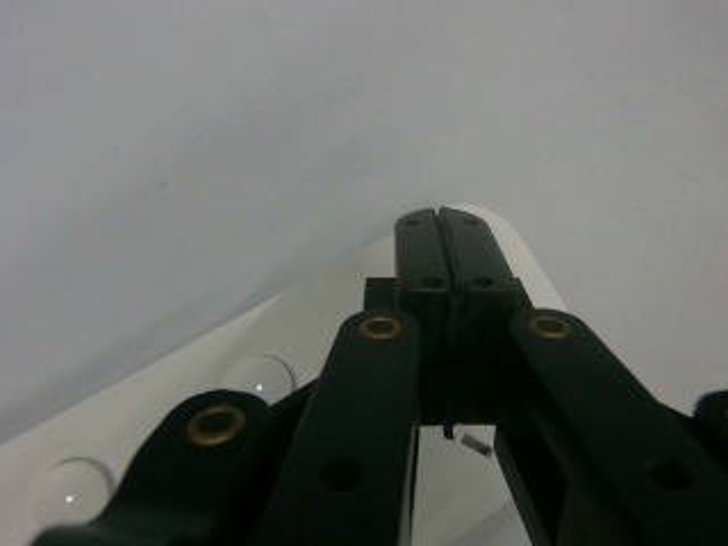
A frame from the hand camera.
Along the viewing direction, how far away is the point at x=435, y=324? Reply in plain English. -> 8.3 cm from the camera.
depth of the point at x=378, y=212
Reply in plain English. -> Its depth is about 16.0 cm.
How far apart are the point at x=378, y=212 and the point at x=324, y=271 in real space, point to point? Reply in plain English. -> I get 4.4 cm.
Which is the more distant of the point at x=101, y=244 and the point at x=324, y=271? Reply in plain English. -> I'd go with the point at x=101, y=244.
